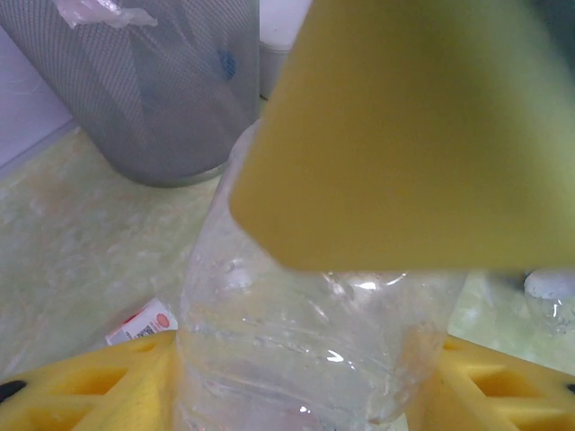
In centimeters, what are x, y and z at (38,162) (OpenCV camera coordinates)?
(-31.9, -6.7, 44.8)

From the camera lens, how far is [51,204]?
41.4 centimetres

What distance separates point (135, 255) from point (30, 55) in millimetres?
206

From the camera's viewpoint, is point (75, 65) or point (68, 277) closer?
point (75, 65)

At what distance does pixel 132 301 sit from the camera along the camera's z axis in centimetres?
35.3

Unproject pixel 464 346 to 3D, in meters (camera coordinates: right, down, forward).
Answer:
(0.040, 0.029, 0.079)

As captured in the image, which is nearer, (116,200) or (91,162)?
(116,200)

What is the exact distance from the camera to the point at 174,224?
401mm

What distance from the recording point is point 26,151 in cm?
46.0

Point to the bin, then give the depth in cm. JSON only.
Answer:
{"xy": [163, 90], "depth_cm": 30.5}

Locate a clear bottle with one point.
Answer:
(305, 287)

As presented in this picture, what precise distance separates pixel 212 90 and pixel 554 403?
32.9cm

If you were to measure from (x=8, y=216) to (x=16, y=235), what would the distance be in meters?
0.032

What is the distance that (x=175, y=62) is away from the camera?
0.936 ft

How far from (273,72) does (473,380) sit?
452 millimetres

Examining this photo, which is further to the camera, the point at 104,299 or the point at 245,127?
the point at 245,127

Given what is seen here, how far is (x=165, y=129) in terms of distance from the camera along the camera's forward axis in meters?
0.347

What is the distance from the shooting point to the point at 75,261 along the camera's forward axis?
375mm

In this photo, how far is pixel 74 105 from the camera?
34.2 centimetres
